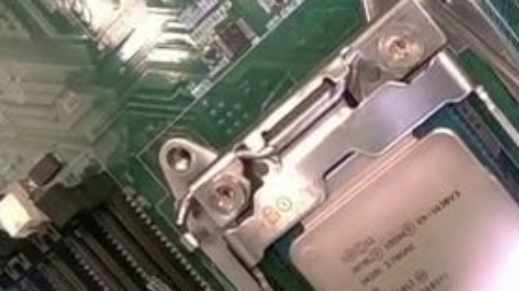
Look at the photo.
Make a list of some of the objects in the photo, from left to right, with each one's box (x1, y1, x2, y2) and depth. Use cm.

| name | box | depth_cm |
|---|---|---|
| silver screw | [166, 146, 192, 173] | 16.0 |
| silver screw | [211, 177, 245, 216] | 15.3 |

